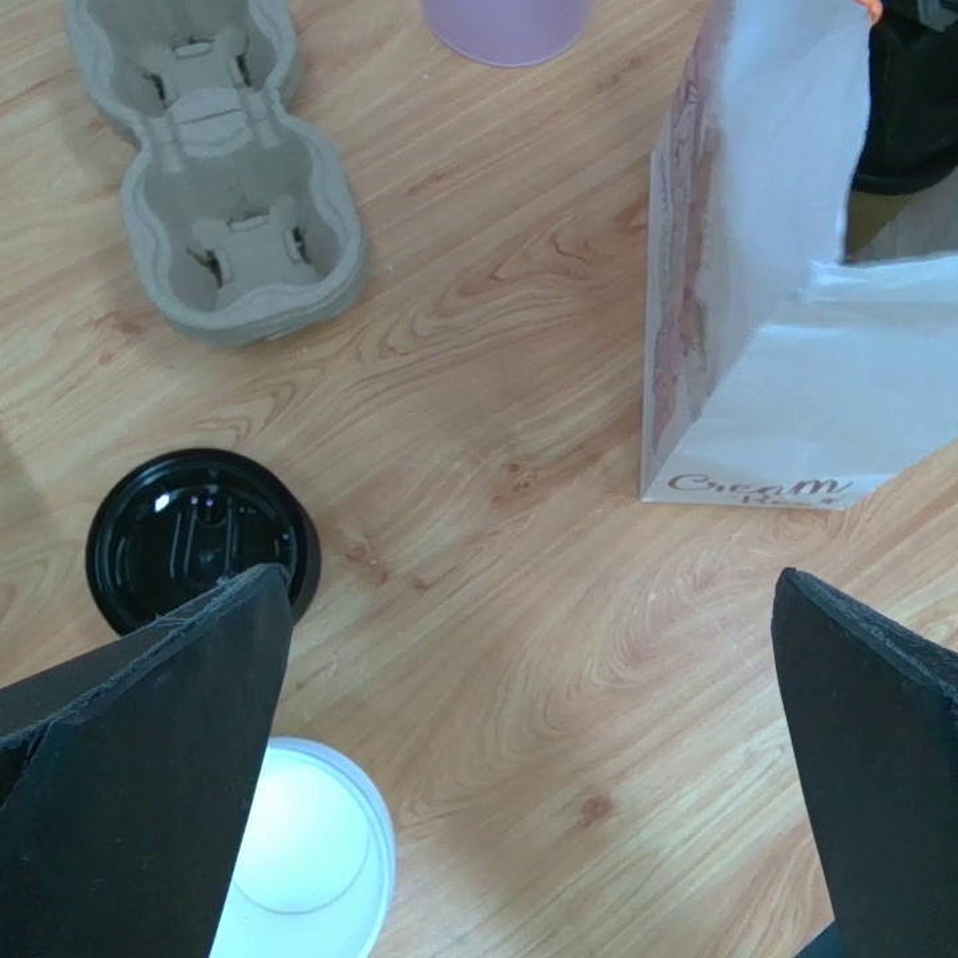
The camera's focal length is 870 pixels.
1. Would moving the gripper 200 mm in its pointing direction leave it still before the black lid at (x=201, y=540)? Return a boolean.
False
2. The black lid at (x=201, y=540) sideways from the fingers: how far, in millimetres? A rough figure will do.
Left: 140 mm.
